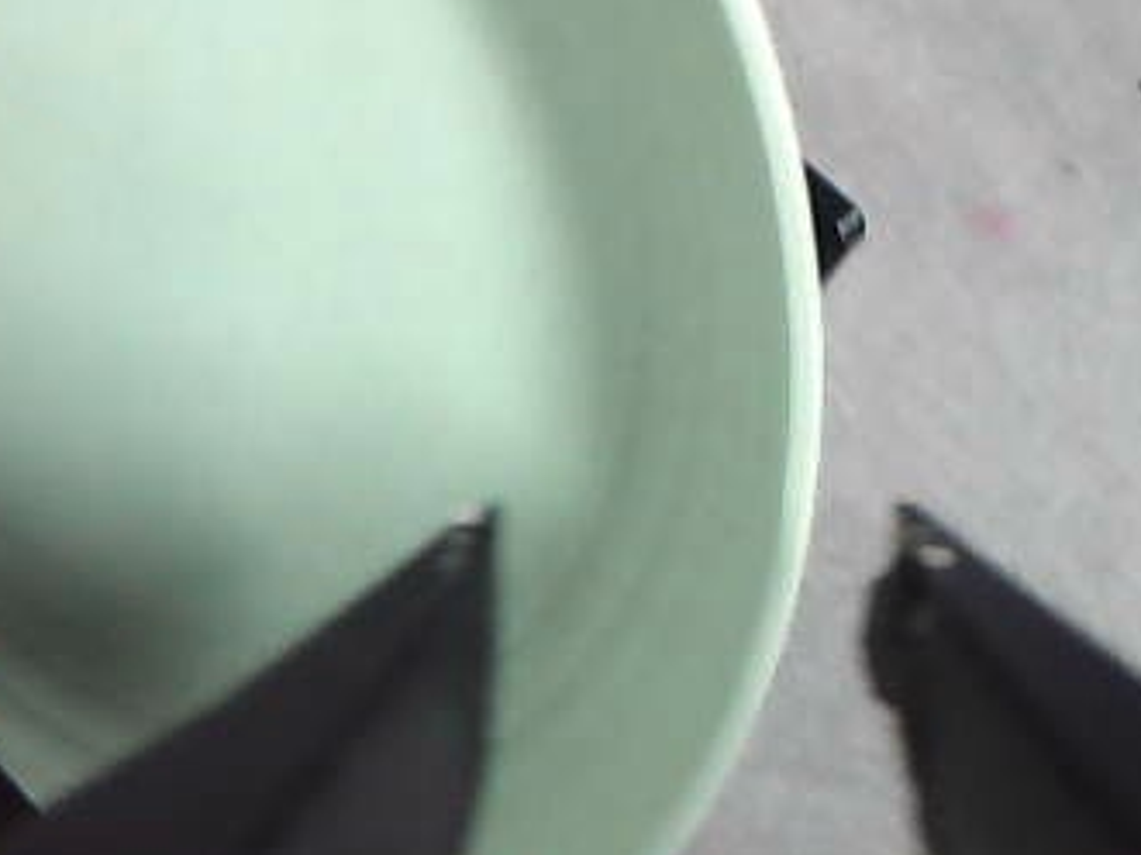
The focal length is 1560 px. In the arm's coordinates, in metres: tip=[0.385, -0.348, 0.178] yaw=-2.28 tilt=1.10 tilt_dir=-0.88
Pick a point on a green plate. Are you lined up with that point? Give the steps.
Green plate: pixel (156, 174)
Where the gripper would land if it went straight down: (529, 804)
Offset right in the picture ≈ -0.057 m
Offset up in the picture ≈ 0.077 m
Picture right, in the arm's axes = (cos(yaw), sin(yaw)) = (cos(-2.28), sin(-2.28)) = (-0.651, -0.759)
Picture up, in the arm's axes = (-sin(yaw), cos(yaw)) = (0.759, -0.651)
Move = offset right × picture right + offset up × picture up = -0.057 × (-0.651, -0.759) + 0.077 × (0.759, -0.651) = (0.096, -0.007) m
New position = tip + move = (0.385, -0.348) + (0.096, -0.007) = (0.481, -0.355) m
Distance to move = √(0.096² + (-0.007)²) = 0.096 m
Lined up (within 0.02 m)? 0.096 ≥ 0.02, so no
